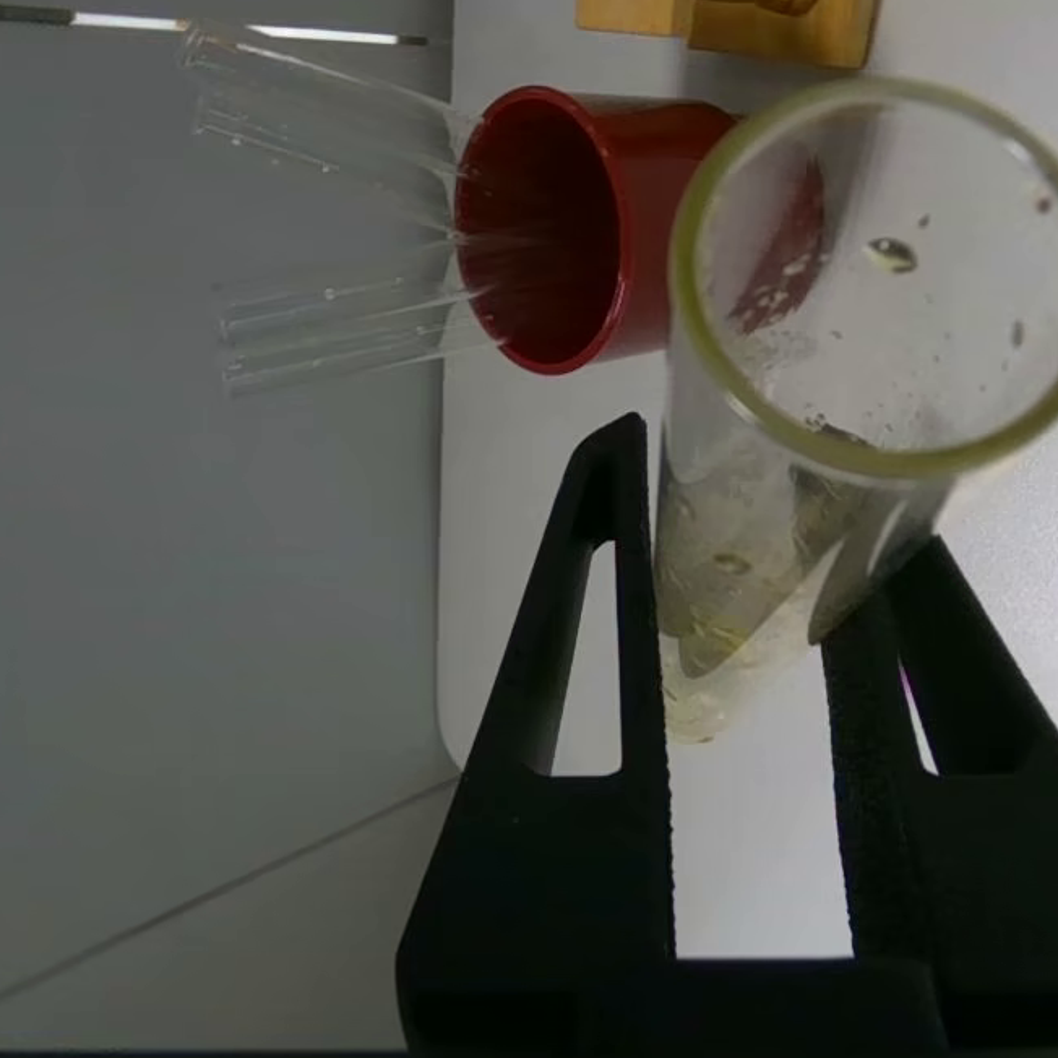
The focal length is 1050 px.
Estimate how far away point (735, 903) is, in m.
0.449
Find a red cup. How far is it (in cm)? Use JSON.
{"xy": [531, 257], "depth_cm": 34.0}
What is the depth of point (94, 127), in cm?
38.3
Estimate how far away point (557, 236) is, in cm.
34.5
